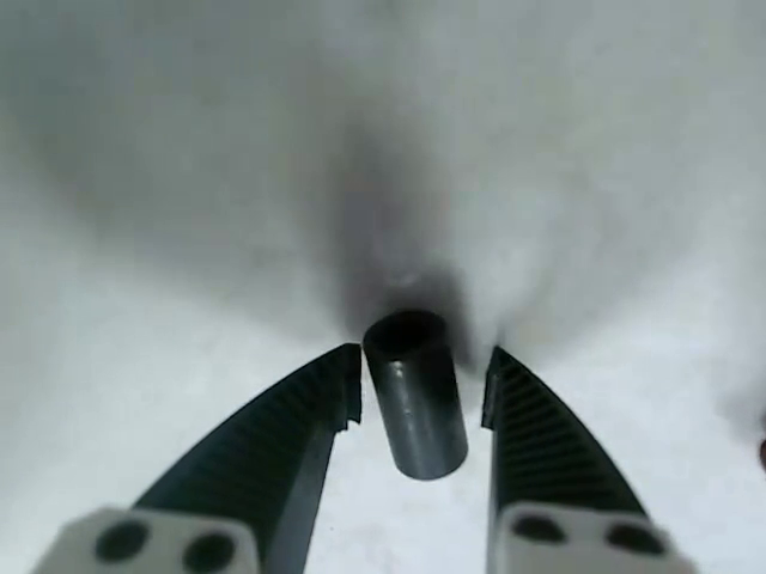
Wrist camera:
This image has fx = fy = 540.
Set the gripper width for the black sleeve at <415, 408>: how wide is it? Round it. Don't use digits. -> Two centimetres.
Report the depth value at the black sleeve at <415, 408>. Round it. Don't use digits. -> Twelve centimetres.
